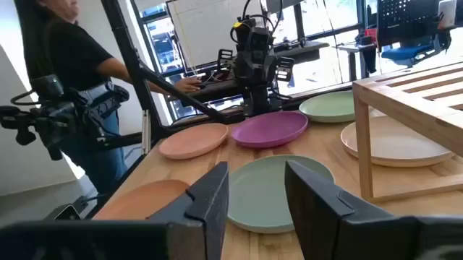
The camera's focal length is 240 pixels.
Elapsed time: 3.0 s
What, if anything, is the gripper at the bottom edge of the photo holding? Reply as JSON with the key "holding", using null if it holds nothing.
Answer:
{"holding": null}
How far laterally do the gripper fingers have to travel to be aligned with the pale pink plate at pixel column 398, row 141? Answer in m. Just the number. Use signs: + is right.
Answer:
+0.295
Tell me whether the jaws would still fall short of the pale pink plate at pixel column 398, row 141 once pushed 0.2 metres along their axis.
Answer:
Yes
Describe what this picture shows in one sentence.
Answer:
A wrist-camera view shows several pastel-coloured plates and a wooden rack on a wooden table, with robot arms and a person in dark clothing in the background.
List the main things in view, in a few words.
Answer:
plates, wooden rack, robot arms, table, person, whiteboard
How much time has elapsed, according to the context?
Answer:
3.0 s
